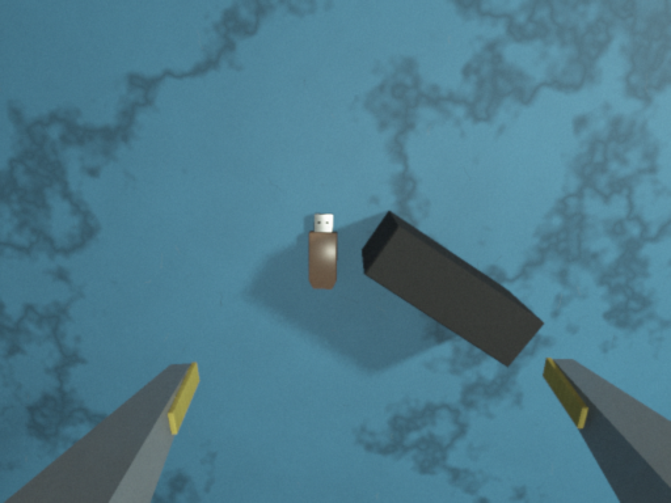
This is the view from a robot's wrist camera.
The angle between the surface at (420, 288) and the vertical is 90°.
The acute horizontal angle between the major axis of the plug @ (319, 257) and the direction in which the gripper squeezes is 88°.
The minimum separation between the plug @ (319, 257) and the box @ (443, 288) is 0.6 inches.
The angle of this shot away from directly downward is 13°.
